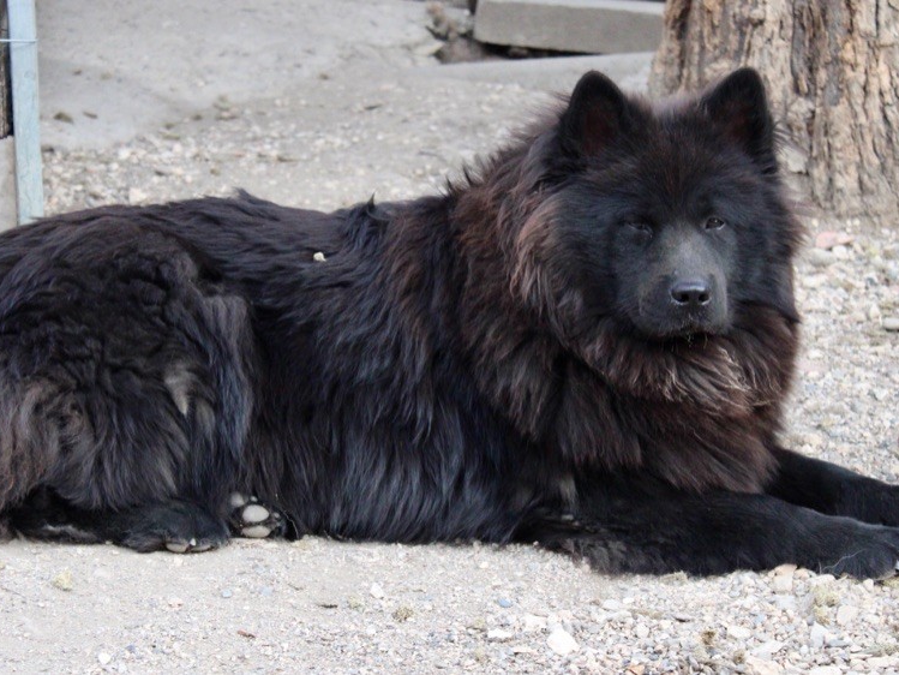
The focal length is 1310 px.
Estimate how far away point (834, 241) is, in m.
6.844
